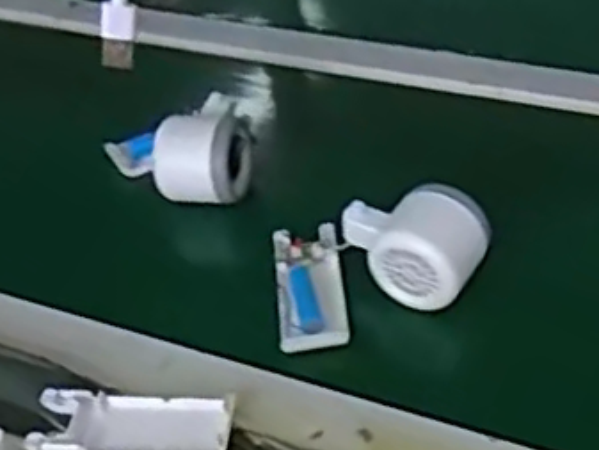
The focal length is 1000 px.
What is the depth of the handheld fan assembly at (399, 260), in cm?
59.7
